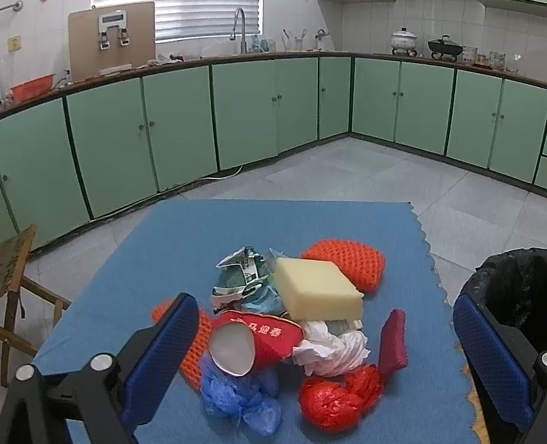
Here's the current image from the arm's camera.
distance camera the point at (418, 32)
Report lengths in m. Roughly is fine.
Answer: The point at (418, 32) sits about 2.2m away.
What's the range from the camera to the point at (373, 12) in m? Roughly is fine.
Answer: It's about 2.5m away.
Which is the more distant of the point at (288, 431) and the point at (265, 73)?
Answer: I think the point at (265, 73).
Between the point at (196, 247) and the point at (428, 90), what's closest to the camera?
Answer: The closer one is the point at (196, 247).
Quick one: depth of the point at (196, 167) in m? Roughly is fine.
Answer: I'd say 1.9m.
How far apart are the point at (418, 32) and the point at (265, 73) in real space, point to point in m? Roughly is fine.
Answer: 1.5m or so.
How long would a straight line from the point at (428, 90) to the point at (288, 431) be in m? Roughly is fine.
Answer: Just about 2.4m.
